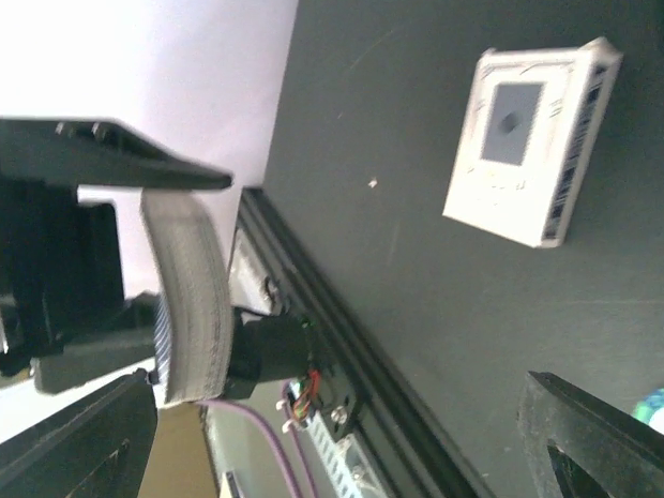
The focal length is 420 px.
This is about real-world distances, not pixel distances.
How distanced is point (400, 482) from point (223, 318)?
25.8 cm

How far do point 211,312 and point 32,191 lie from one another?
0.303 feet

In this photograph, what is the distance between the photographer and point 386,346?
1.101ft

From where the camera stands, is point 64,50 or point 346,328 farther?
point 64,50

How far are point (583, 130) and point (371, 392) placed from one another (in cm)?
24.6

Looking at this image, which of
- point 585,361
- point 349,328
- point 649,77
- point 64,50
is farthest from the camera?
point 64,50

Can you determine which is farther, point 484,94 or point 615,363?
point 484,94

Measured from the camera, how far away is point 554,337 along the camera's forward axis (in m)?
0.211

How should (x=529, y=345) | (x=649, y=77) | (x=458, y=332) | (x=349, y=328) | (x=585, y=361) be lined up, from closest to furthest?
(x=649, y=77), (x=585, y=361), (x=529, y=345), (x=458, y=332), (x=349, y=328)

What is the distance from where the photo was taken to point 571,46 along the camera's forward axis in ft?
0.666

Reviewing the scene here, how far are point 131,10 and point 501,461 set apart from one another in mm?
575

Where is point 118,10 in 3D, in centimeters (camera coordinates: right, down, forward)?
(-24.8, -27.8, 47.7)

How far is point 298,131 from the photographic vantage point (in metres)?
0.482

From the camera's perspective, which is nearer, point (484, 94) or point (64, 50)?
point (484, 94)

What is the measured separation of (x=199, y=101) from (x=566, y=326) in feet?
1.720

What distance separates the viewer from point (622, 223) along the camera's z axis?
18.3 centimetres

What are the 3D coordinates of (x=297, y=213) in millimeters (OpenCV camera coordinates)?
(-40, -41, 486)

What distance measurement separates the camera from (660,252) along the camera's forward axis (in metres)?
0.171

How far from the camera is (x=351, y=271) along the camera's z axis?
1.253ft

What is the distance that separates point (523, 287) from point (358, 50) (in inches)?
10.10

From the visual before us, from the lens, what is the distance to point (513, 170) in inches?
8.29

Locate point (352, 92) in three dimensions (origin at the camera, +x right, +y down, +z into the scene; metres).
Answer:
(0.019, -0.142, 0.380)

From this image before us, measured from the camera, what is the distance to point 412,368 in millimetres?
307
